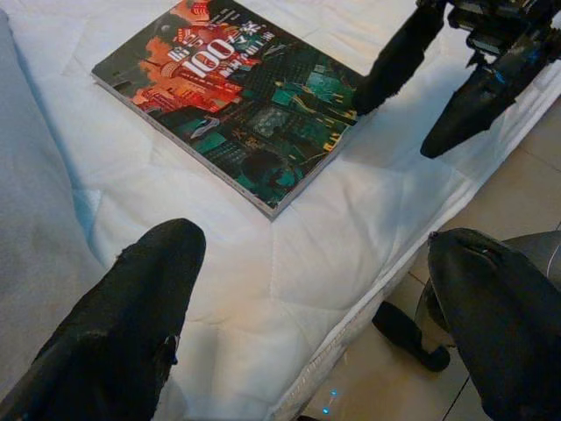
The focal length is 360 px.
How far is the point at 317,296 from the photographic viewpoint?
0.27 metres

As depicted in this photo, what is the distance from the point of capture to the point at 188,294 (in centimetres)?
9.1

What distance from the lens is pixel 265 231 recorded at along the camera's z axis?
0.26 metres

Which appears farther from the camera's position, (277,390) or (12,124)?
(277,390)

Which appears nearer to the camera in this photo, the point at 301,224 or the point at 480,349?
the point at 480,349

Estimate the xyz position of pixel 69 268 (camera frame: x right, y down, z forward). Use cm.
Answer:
(-10.1, 2.6, 16.6)

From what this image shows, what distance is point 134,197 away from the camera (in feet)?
0.86

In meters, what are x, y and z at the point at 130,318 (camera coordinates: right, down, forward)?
(-0.027, 0.019, 0.063)

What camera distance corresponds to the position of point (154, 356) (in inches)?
2.80

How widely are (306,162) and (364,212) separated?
6.5cm

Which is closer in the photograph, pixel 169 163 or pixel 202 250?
pixel 202 250

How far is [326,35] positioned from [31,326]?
346mm

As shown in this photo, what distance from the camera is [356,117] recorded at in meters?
0.30

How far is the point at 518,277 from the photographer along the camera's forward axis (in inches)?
2.85

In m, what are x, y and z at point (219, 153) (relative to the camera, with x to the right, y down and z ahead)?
(-0.051, -0.046, 0.280)

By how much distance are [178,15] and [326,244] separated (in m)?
0.26

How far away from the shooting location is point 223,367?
0.23m

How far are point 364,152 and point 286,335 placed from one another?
6.43 inches

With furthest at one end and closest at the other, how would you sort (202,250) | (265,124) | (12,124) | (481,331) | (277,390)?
(265,124), (277,390), (12,124), (202,250), (481,331)

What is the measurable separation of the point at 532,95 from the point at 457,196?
0.17 meters

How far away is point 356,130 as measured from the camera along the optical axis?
0.31 meters

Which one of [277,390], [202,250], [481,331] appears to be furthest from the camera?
[277,390]

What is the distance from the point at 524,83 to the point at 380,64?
9.5 centimetres
